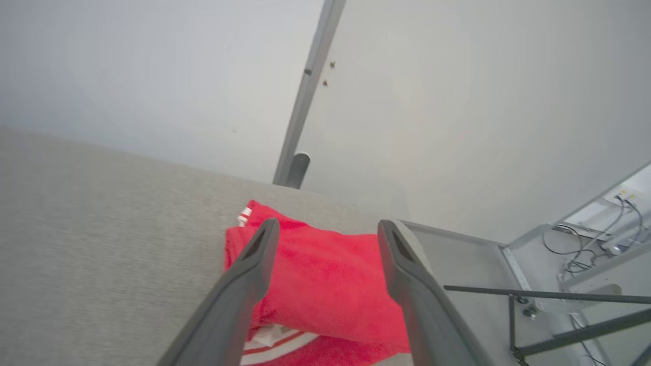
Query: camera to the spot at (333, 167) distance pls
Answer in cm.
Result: 66.7 centimetres
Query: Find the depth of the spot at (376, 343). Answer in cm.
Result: 25.0 centimetres
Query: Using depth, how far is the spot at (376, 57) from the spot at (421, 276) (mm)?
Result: 502 millimetres
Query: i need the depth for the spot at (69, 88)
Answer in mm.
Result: 420 millimetres
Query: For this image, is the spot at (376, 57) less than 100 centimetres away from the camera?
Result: Yes
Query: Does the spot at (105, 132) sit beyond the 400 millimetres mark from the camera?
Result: Yes
